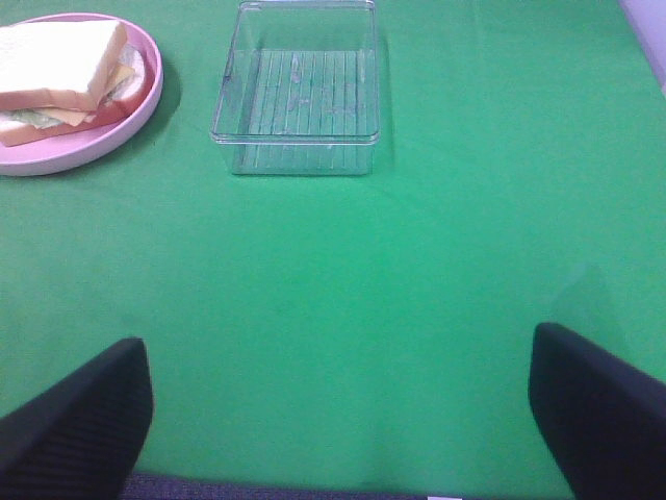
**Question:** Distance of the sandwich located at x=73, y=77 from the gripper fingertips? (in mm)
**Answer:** ~425 mm.

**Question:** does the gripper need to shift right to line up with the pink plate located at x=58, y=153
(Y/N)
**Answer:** N.

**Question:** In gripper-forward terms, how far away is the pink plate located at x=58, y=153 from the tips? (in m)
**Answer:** ~0.322 m.

